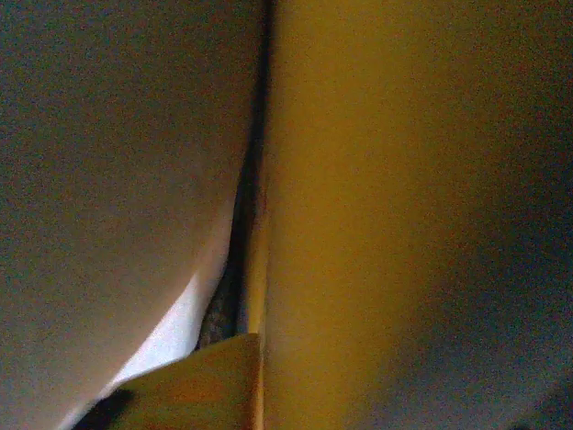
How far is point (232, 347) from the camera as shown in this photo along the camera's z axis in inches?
3.17

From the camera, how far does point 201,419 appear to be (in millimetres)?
59

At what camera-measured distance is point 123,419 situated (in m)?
0.055

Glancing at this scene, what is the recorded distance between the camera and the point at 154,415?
0.187 feet

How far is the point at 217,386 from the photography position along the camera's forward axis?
0.223 ft

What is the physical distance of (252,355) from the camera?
80 mm

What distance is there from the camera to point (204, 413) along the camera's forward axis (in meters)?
0.059
